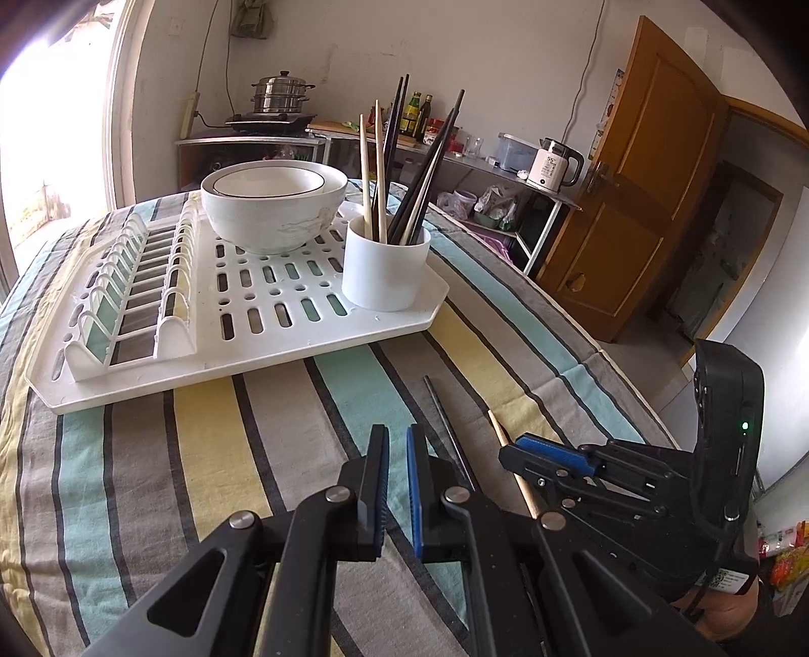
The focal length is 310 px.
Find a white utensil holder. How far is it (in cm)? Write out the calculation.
Location: (380, 274)
Edges: (344, 259), (423, 273)
Size in the image = sqrt((423 - 344)^2 + (273 - 259)^2) = 80 px
Real size: about 6.4 cm
Depth = focal length * real size / size in the image = 310 * 6.4 / 80 = 24.8 cm
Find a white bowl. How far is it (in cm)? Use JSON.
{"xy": [265, 206], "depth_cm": 22.0}
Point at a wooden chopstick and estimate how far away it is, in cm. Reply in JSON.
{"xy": [524, 489], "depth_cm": 17.8}
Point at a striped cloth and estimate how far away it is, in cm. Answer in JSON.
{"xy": [257, 436], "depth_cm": 16.4}
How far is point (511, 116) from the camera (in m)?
1.183
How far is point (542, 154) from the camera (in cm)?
100.4
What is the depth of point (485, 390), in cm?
23.5
